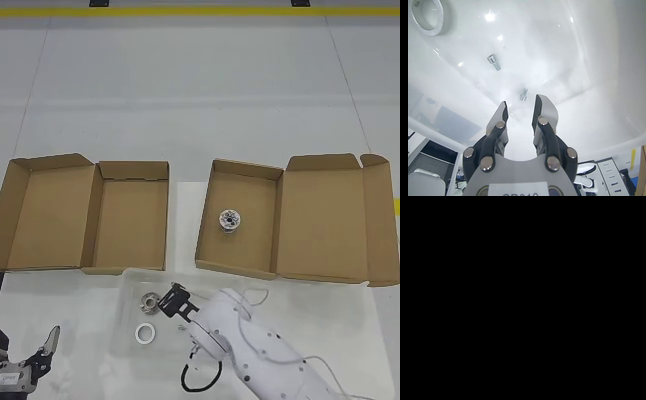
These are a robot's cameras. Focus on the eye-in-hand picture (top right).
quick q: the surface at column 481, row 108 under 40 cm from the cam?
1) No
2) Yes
2)
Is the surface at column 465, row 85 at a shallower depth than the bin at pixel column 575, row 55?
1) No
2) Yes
1)
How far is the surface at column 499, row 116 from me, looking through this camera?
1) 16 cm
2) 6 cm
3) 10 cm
3)
